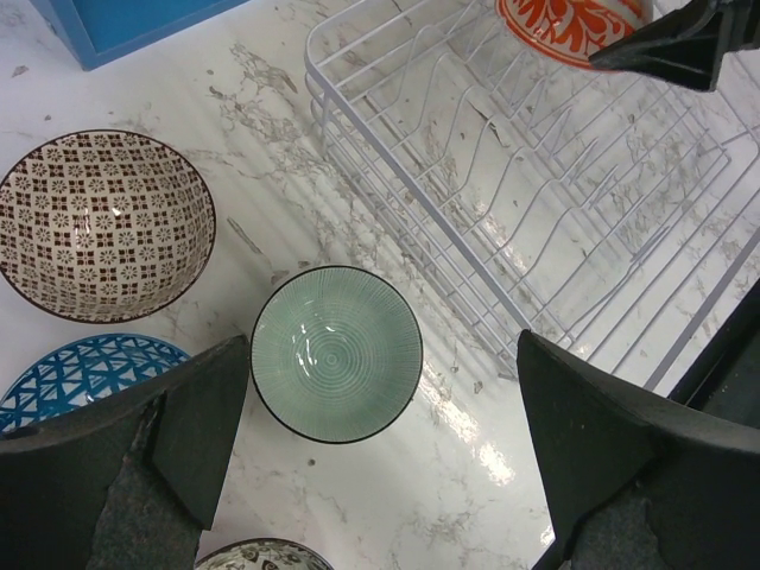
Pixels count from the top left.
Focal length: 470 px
Which half of the photo, left or right, would you crop off to keep the part of the blue bowl near column 101, row 365?
Answer: Right.
Which border of the frame, right or left, lies furthest from the brown-patterned bowl near column 109, row 219?
Answer: Right.
